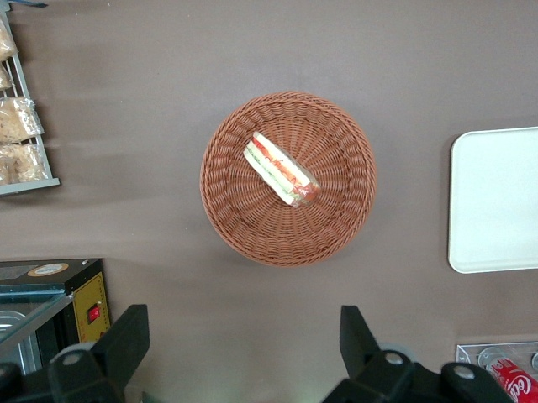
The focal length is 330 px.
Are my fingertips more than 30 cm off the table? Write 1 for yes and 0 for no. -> 1
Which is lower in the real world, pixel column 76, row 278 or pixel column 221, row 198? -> Pixel column 221, row 198
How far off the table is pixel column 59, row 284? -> Approx. 11.5 cm
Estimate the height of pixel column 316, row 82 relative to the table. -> Approx. 0.0 cm
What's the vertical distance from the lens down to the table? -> Approx. 59.7 cm
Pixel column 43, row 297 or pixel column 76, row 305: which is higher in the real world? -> Pixel column 43, row 297
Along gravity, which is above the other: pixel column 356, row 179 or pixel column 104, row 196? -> Pixel column 356, row 179
